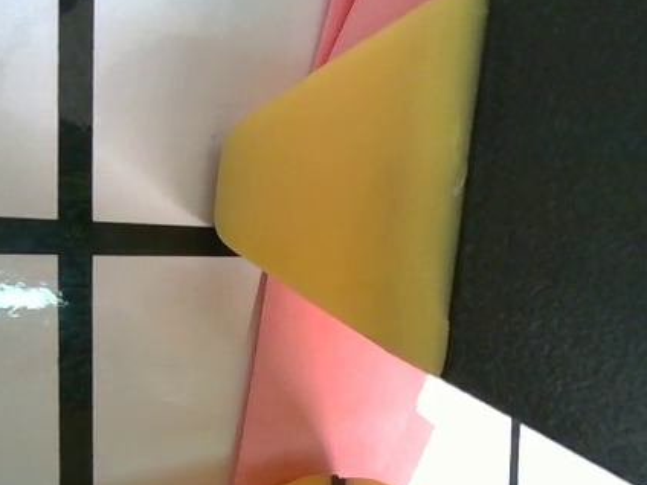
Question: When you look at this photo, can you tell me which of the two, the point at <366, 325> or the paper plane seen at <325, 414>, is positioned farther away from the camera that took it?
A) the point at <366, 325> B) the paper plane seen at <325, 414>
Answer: B) the paper plane seen at <325, 414>

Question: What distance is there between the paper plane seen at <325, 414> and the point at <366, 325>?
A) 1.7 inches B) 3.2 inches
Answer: A) 1.7 inches

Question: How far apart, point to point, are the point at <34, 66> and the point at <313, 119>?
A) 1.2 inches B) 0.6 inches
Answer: A) 1.2 inches

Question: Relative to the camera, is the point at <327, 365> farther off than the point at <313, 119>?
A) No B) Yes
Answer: B) Yes

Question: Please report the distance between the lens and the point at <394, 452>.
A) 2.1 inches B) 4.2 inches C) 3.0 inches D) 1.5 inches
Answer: B) 4.2 inches

